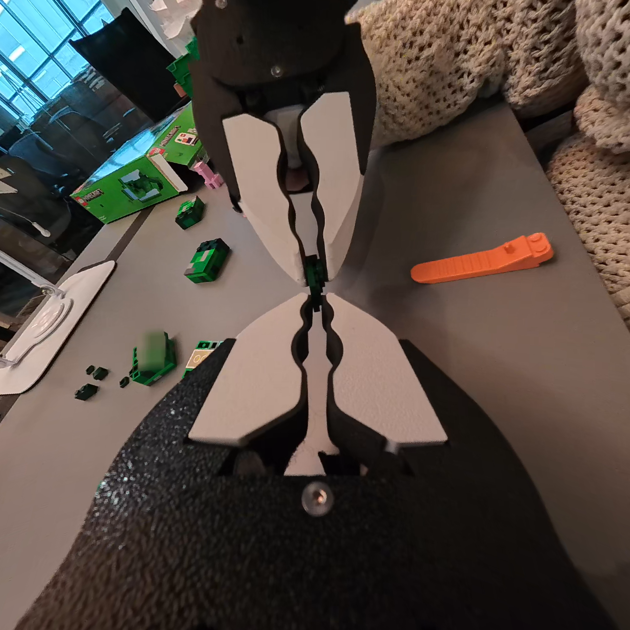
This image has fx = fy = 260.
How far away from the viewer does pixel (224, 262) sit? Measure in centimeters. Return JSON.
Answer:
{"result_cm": 30.0}
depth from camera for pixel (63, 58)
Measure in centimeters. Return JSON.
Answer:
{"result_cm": 358.4}
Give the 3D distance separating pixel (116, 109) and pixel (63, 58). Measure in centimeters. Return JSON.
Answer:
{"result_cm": 166.5}
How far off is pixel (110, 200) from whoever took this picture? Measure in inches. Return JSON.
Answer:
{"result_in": 21.2}
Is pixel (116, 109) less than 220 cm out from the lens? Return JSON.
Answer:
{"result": false}
